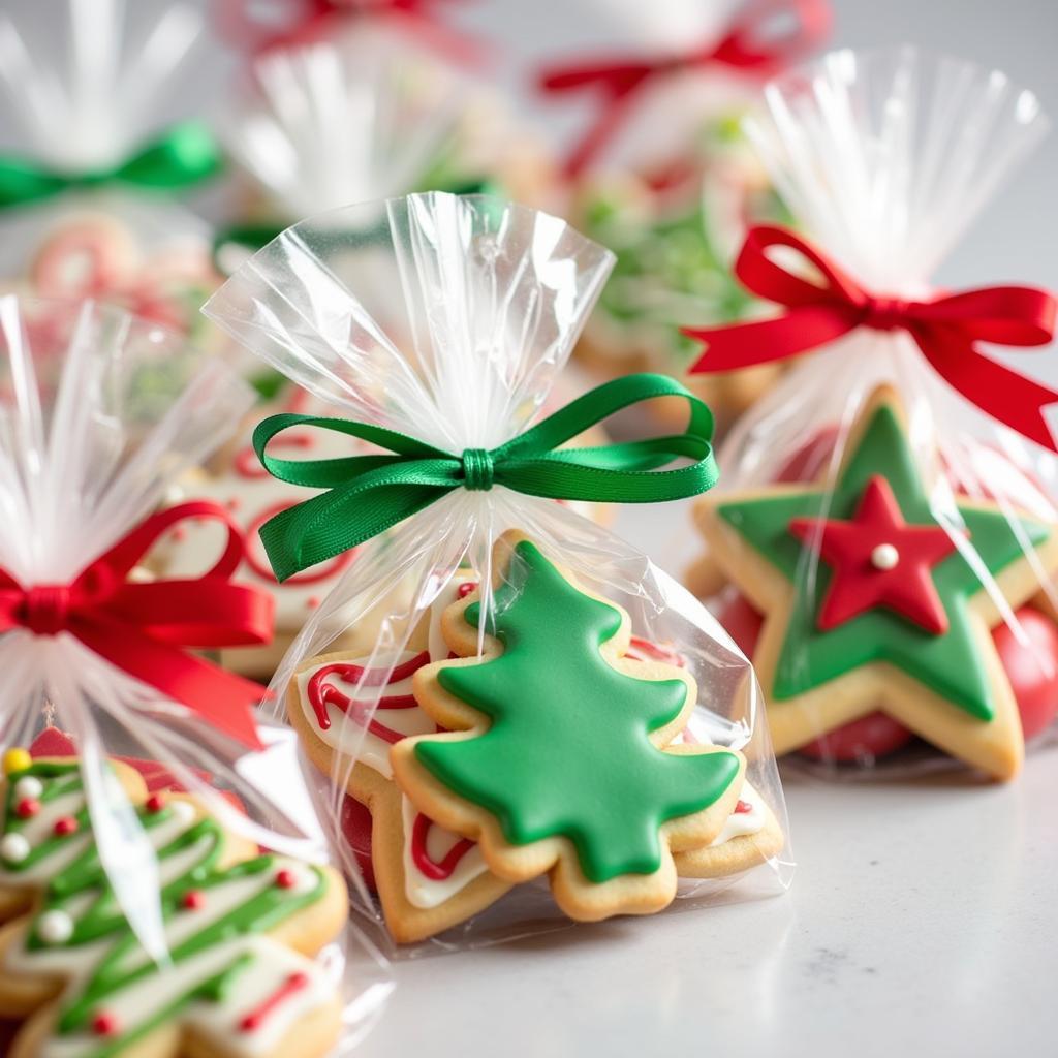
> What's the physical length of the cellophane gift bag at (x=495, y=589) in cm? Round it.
It measures roughly 16 centimeters.
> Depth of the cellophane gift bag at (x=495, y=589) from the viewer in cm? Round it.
It's 51 centimeters away.
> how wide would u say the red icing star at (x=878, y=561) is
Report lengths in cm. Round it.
It measures about 4 centimeters.
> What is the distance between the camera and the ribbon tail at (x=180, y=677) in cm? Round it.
It's about 48 centimeters away.
